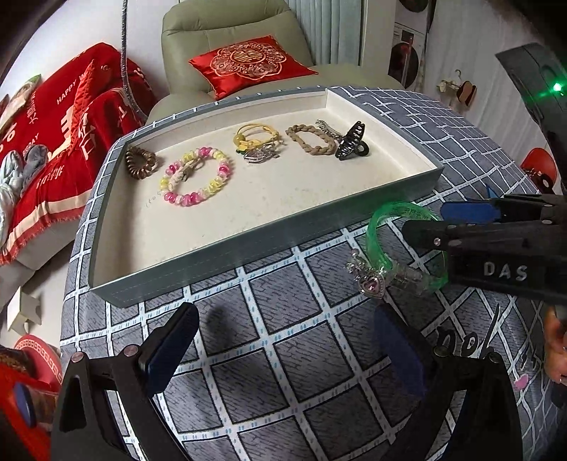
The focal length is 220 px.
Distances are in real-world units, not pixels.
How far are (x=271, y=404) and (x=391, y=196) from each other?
0.510 ft

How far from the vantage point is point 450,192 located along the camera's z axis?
0.589 ft

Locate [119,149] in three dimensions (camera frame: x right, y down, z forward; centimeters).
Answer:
(-26.9, -15.1, 25.4)

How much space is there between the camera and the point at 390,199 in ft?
0.486

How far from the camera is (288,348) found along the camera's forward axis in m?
0.111

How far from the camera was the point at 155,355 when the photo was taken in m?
0.065

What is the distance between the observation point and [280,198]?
17.0cm

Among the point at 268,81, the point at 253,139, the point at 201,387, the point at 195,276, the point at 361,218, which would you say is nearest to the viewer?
the point at 201,387

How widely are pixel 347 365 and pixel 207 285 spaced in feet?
0.321

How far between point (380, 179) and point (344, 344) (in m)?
0.146

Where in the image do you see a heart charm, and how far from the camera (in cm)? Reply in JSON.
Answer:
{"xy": [372, 285], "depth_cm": 12.8}

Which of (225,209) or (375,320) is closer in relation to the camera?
(375,320)

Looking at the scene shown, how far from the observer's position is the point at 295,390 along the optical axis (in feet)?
0.320

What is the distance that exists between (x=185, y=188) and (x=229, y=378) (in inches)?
6.29

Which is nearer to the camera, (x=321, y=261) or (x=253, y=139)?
(x=321, y=261)

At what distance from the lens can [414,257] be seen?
140 mm

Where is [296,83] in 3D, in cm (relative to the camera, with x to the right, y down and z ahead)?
(3.5, -55.1, 61.4)

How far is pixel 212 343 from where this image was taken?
113mm
